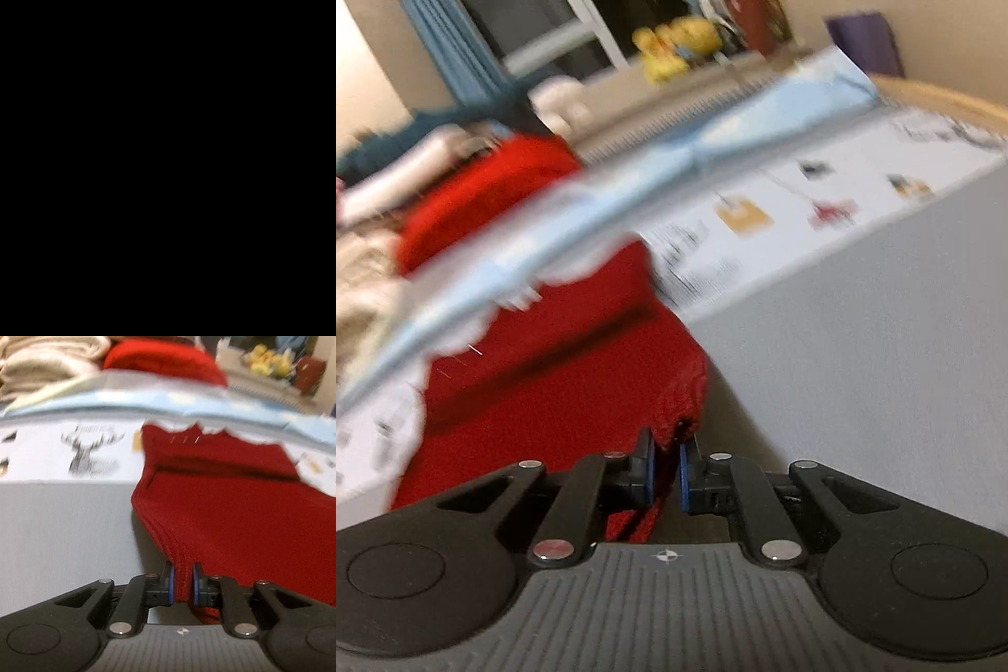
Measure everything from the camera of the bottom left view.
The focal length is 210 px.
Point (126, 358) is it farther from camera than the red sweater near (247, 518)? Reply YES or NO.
YES
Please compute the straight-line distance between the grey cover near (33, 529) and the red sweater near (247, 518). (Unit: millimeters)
386
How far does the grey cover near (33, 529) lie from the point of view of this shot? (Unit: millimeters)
320
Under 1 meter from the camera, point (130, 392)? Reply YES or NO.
YES
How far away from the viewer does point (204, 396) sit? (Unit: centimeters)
85.7
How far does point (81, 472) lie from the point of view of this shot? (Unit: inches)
17.4
